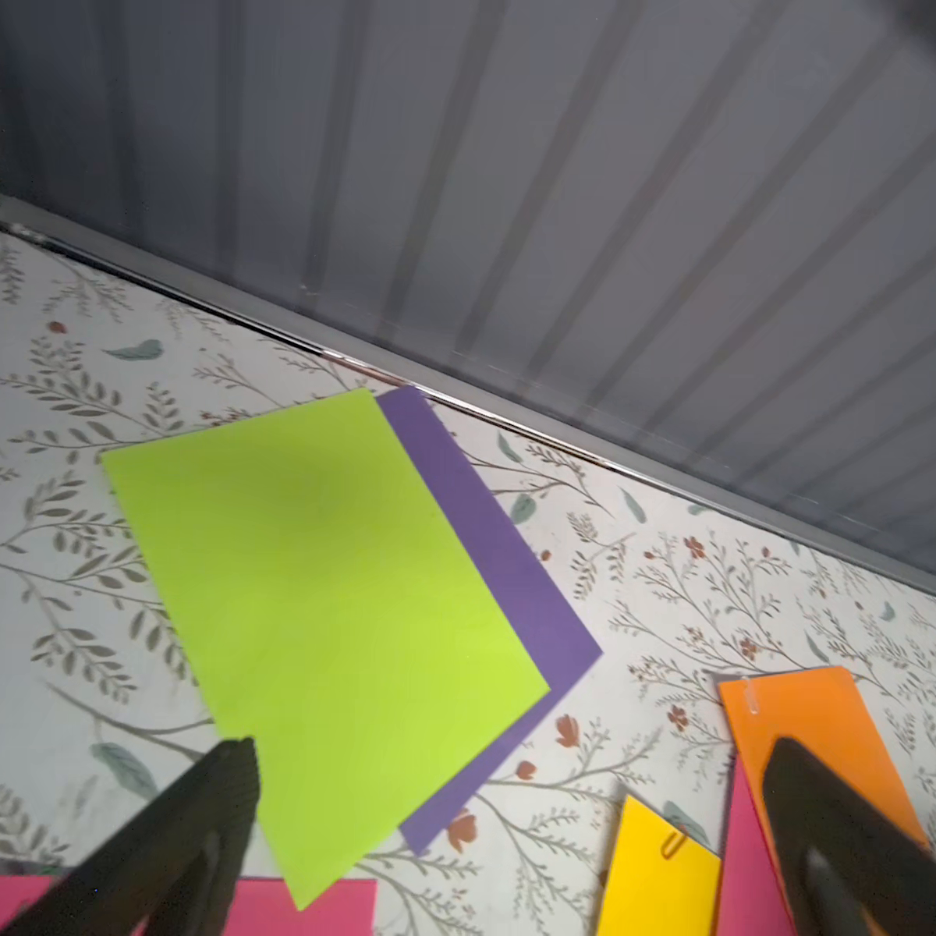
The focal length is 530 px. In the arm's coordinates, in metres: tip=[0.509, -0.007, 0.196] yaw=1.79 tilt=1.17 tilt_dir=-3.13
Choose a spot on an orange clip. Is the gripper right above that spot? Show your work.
Orange clip: at (675, 843)
Where the gripper would land: (323, 840)
Offset right in the image ≈ 0.186 m
Offset up in the image ≈ 0.004 m
Image right, in the arm's axes = (cos(yaw), sin(yaw)) = (cos(1.79), sin(1.79)) = (-0.217, 0.976)
Image up, in the arm's axes = (-sin(yaw), cos(yaw)) = (-0.976, -0.217)
Move = offset right × image right + offset up × image up = 0.186 × (-0.217, 0.976) + 0.004 × (-0.976, -0.217) = (-0.044, 0.181) m
Target = tip + move = (0.509, -0.007) + (-0.044, 0.181) = (0.465, 0.174) m
Distance to move = √((-0.044)² + 0.181²) = 0.186 m
Lined up (within 0.02 m)? 0.186 ≥ 0.02, so no
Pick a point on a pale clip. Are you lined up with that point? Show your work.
Pale clip: at (751, 696)
Where the gripper would land: (323, 840)
Offset right in the image ≈ 0.271 m
Offset up in the image ≈ 0.084 m
Image right, in the arm's axes = (cos(yaw), sin(yaw)) = (cos(1.79), sin(1.79)) = (-0.217, 0.976)
Image up, in the arm's axes = (-sin(yaw), cos(yaw)) = (-0.976, -0.217)
Move = offset right × image right + offset up × image up = 0.271 × (-0.217, 0.976) + 0.084 × (-0.976, -0.217) = (-0.141, 0.246) m
Target = tip + move = (0.509, -0.007) + (-0.141, 0.246) = (0.368, 0.239) m
Distance to move = √((-0.141)² + 0.246²) = 0.284 m
Lined up (within 0.02 m)? 0.284 ≥ 0.02, so no
